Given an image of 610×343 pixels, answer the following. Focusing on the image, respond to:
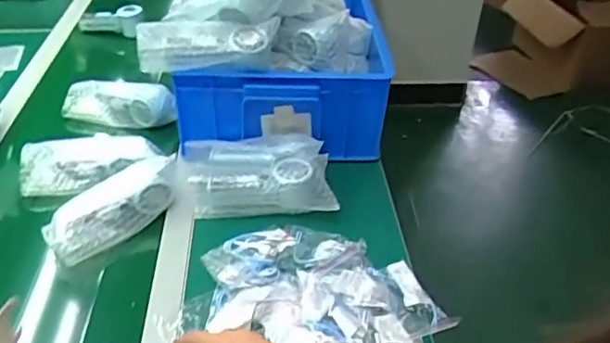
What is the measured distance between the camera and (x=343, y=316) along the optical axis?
682mm

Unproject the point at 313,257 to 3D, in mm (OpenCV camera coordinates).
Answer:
(12, 114, 768)

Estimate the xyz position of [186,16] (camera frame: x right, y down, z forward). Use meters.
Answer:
(-0.181, -0.238, 0.884)

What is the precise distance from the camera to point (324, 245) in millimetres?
772

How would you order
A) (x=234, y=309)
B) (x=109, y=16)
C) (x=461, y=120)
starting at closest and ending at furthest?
(x=234, y=309) < (x=109, y=16) < (x=461, y=120)

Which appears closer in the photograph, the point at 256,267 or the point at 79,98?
the point at 256,267

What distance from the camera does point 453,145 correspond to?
2194 mm

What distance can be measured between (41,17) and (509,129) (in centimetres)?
168.9

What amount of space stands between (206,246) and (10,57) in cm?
73.8

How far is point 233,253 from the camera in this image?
765 mm

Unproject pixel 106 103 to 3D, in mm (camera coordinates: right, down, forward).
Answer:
(-357, -122, 1034)

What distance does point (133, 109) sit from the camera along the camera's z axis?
102.2 centimetres

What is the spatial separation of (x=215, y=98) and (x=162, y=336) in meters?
0.369

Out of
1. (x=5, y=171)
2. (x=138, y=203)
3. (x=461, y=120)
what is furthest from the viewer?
(x=461, y=120)

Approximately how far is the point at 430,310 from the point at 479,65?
85.09 inches

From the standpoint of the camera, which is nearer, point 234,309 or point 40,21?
point 234,309

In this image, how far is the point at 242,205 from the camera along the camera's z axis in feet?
2.737

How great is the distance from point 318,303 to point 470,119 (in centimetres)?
197.0

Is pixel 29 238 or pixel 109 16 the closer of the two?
pixel 29 238

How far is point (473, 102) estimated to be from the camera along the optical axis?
2548mm

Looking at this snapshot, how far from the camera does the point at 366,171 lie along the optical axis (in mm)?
946

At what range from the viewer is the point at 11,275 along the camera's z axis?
101.7cm

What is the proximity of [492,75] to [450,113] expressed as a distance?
0.385 metres
